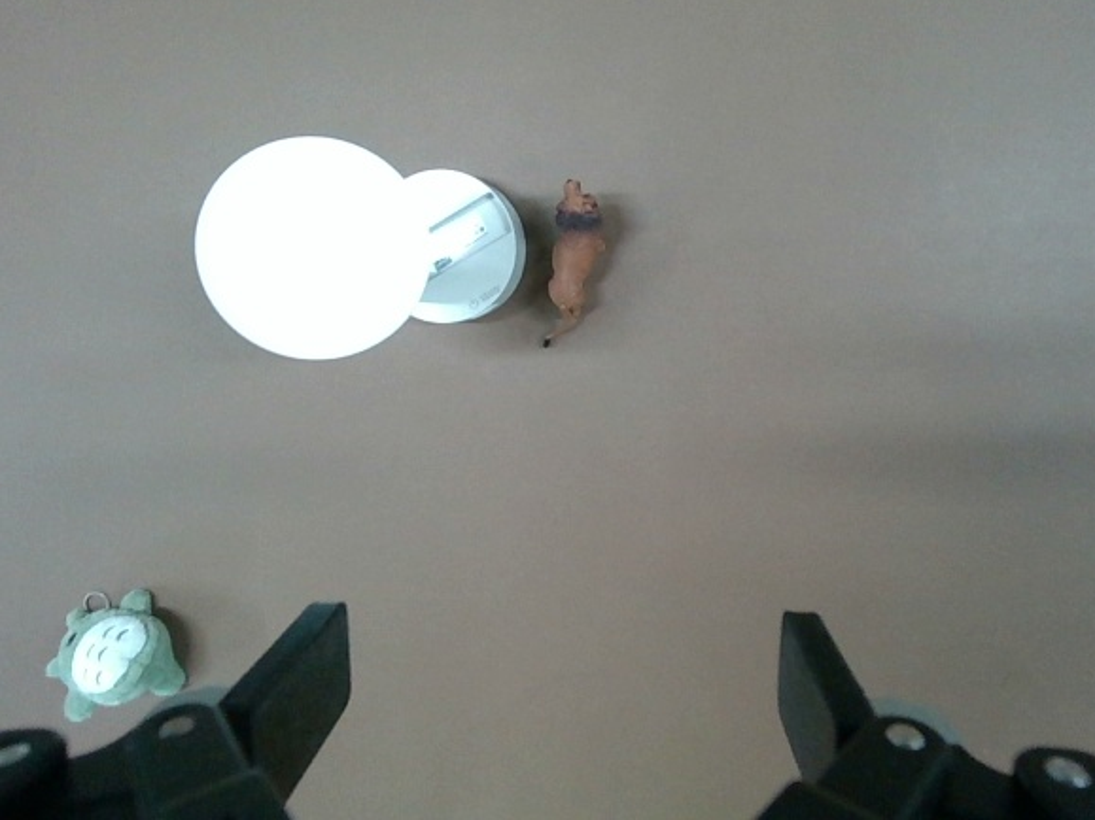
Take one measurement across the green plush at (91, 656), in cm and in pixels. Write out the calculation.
Actual size: about 11.6 cm
Opposite edges: (47, 669), (167, 634)
Apparent size = sqrt((167 - 47)^2 + (669 - 634)^2) = 125 px
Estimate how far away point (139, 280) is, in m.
0.629
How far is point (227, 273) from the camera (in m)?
0.375
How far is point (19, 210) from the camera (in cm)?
63.0
